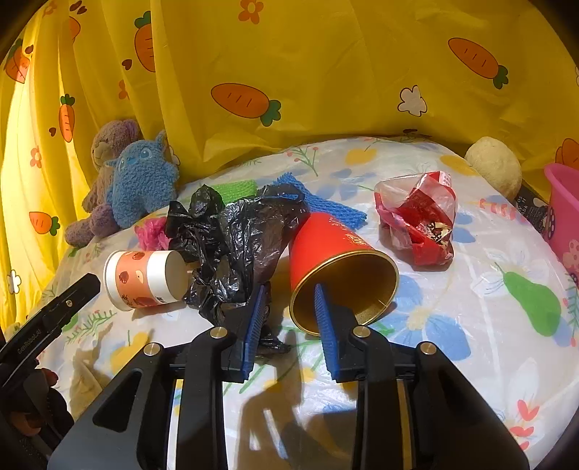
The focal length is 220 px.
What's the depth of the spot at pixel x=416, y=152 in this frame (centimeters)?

approximately 32.3 centimeters

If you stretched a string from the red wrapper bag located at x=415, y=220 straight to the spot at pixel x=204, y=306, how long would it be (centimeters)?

approximately 18.1 centimeters

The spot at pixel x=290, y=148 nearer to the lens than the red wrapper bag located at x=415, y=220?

nope

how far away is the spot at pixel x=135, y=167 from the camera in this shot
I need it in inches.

approximately 15.5 inches

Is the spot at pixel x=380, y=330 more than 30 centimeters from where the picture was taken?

nope

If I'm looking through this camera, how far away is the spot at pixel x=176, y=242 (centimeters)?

approximately 24.1 centimeters

